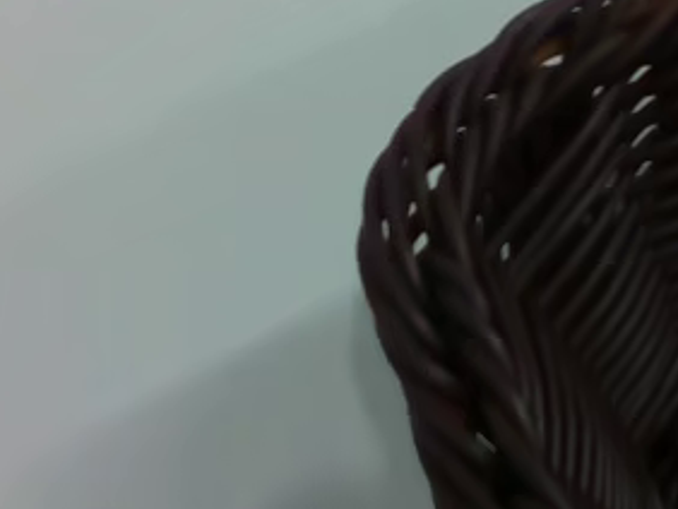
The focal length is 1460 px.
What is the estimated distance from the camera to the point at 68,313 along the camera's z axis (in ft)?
1.128

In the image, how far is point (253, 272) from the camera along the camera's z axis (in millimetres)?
340

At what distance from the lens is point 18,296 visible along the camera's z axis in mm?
349

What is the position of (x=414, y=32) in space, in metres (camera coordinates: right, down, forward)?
(0.019, -0.056, 0.366)

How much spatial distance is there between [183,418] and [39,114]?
0.098 metres

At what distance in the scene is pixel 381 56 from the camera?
0.364m

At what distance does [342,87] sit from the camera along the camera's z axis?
361 millimetres

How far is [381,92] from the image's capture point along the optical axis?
36.0cm

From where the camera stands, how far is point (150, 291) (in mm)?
342

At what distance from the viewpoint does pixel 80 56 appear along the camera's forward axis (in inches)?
15.06

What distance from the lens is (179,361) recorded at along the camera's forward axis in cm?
33.2

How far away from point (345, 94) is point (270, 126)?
0.065 ft

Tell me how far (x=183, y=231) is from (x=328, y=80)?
53 mm

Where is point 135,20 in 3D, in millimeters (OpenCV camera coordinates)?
(-53, -62, 385)

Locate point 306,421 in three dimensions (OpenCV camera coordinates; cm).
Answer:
(-0.7, 3.6, 31.9)
